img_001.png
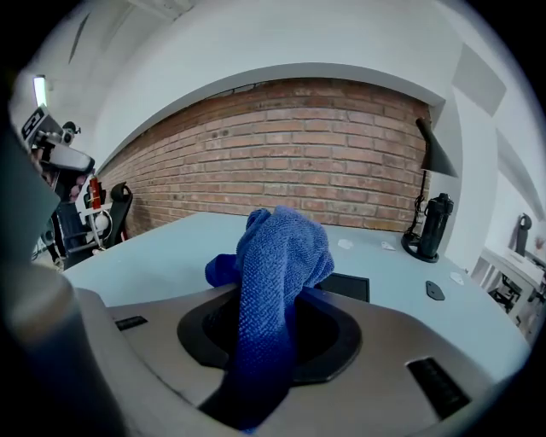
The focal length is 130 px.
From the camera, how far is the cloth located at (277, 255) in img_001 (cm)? 7 centimeters
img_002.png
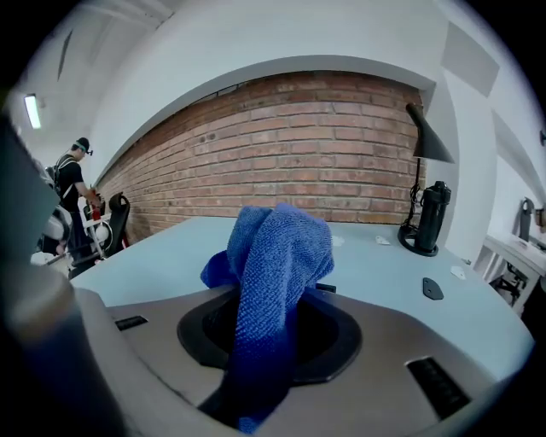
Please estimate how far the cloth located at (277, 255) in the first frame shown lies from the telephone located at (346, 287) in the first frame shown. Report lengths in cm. 10 centimeters
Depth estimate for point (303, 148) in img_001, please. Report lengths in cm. 52 centimeters
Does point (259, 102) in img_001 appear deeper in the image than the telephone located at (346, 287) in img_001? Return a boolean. True
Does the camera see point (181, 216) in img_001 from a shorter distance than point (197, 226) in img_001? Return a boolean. False
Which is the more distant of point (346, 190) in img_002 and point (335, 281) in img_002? Point (346, 190) in img_002
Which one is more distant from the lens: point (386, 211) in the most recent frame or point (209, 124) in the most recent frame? Point (209, 124) in the most recent frame
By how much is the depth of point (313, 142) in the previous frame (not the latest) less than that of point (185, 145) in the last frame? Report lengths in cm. 14 centimeters
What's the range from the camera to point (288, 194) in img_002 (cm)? 57 centimeters
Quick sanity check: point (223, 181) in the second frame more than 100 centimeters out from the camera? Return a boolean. False
